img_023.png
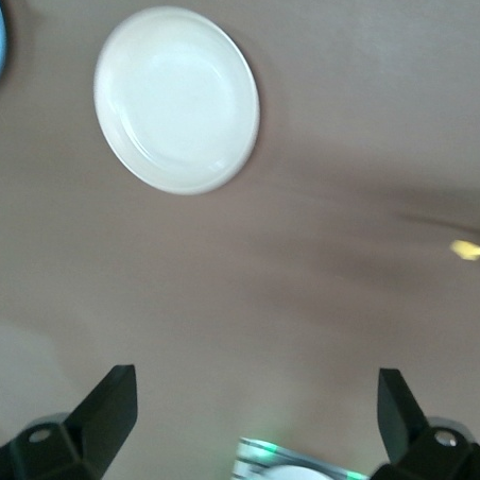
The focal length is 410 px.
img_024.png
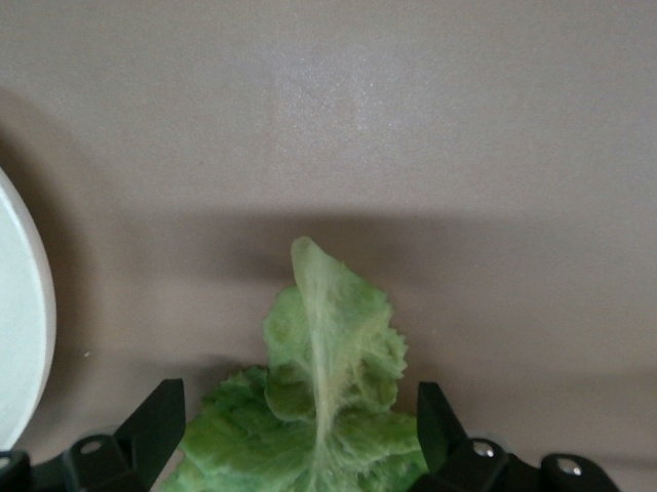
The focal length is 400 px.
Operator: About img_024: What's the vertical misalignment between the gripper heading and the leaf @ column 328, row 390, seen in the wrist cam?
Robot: Offset is 2 mm up.
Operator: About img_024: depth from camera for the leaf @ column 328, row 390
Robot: The leaf @ column 328, row 390 sits about 161 mm away.
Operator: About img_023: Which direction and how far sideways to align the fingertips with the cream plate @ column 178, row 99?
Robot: Probably 114 mm to the left.
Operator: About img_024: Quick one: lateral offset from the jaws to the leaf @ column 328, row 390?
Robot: Should be 10 mm to the right.
